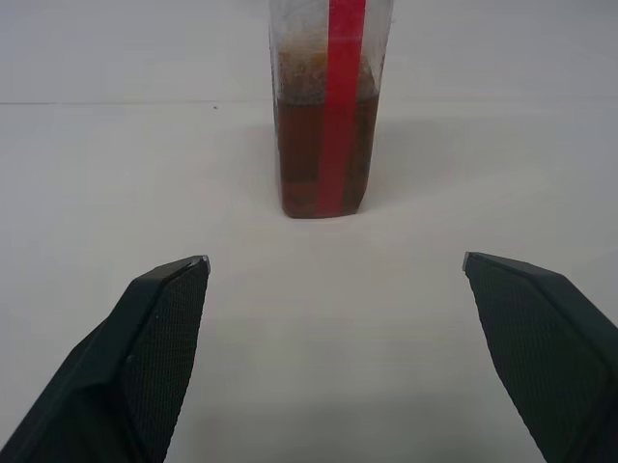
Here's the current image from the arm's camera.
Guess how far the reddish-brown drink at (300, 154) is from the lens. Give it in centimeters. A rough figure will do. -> About 16 centimeters from the camera.
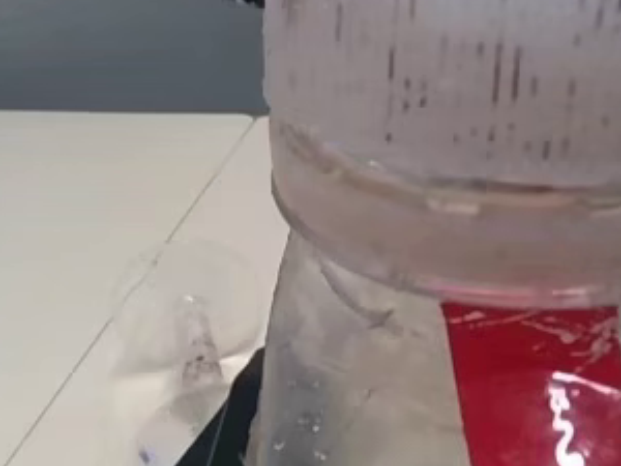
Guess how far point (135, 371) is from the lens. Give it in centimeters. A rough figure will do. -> About 38 centimeters from the camera.
